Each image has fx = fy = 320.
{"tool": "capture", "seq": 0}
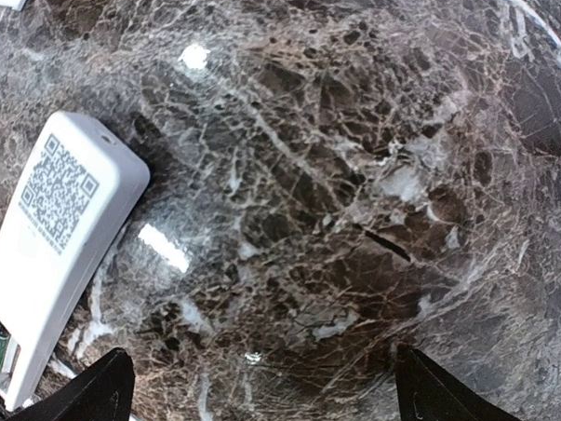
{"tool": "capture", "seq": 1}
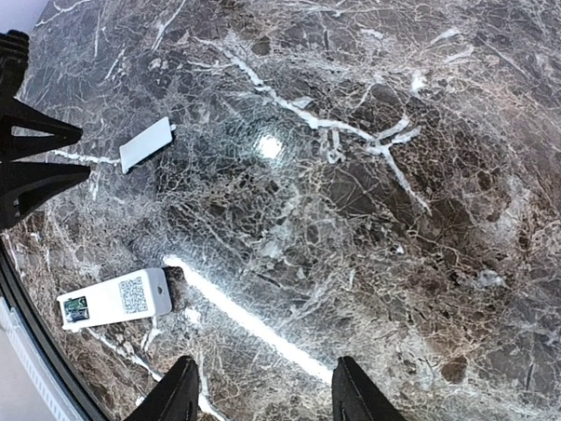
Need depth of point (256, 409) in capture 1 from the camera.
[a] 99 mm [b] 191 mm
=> [b] 191 mm
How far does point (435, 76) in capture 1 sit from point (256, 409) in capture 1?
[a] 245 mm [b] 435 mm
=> [a] 245 mm
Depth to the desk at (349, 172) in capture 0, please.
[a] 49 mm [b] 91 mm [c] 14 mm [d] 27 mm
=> [b] 91 mm
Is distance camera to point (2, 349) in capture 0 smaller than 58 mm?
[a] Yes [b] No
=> [b] No
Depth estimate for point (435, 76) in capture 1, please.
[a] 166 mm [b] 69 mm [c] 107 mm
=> [a] 166 mm
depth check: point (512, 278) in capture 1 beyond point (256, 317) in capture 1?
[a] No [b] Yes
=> [a] No
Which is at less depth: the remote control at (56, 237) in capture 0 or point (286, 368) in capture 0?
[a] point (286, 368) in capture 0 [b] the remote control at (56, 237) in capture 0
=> [b] the remote control at (56, 237) in capture 0
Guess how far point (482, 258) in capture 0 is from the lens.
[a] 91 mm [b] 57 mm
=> [a] 91 mm
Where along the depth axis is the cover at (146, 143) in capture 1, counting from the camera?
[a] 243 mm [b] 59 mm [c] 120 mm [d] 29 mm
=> [a] 243 mm
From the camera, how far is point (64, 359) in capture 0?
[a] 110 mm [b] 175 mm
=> [a] 110 mm
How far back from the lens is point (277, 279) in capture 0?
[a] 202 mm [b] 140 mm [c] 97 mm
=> [c] 97 mm
